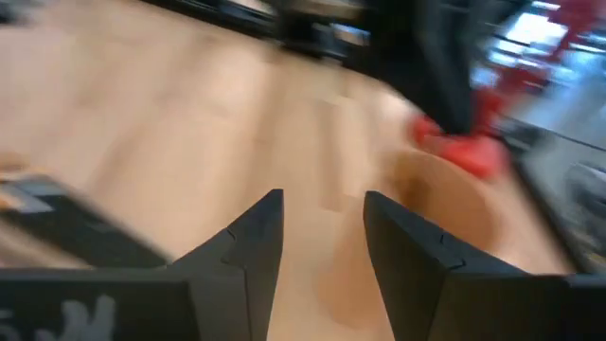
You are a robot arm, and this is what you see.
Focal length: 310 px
**So how far away from us is pixel 159,19 in this picture (cm)? Use a full sentence.**
The image puts pixel 159,19 at a depth of 47.0cm.

**Tell me which of pixel 519,71 and pixel 269,230 is more distant from the lens. Use a full sentence.**
In terms of distance to the camera, between pixel 519,71 and pixel 269,230 the larger belongs to pixel 519,71.

**Checking: how far is pixel 407,17 from my camera right now (cm)? Use a full sentence.**
Pixel 407,17 is at a depth of 16.2cm.

**Does pixel 249,61 appear deeper in the image than pixel 56,206? (yes/no)**
Yes.

